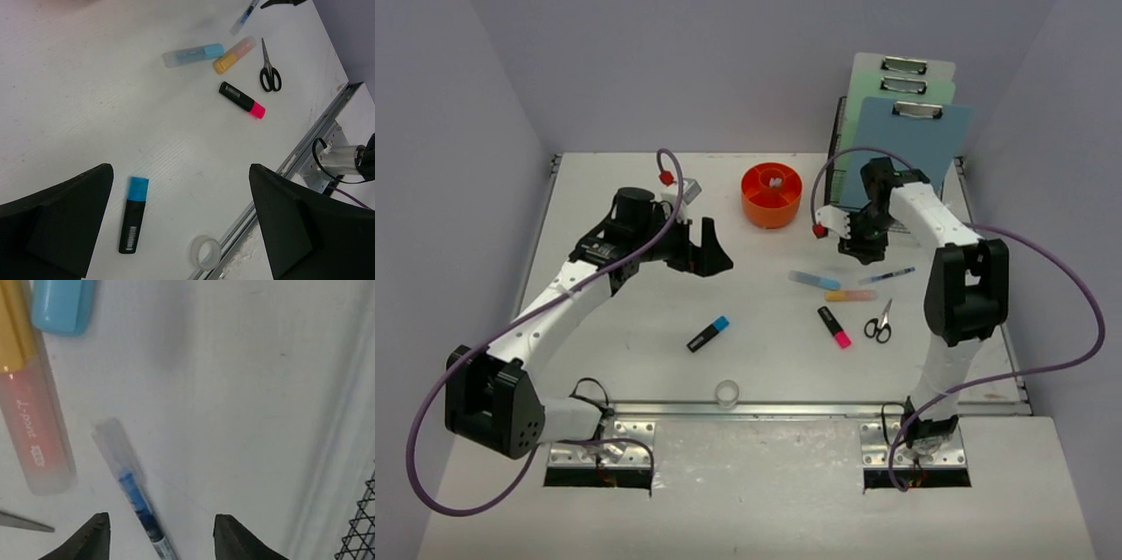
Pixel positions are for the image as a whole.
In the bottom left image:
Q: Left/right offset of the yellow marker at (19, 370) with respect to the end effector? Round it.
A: Close to 0.06 m to the left.
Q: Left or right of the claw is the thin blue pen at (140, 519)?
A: Left for the thin blue pen at (140, 519).
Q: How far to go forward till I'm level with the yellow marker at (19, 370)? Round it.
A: Estimated 0.07 m.
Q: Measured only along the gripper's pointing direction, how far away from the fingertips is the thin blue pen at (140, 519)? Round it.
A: 0.06 m in the pointing direction.
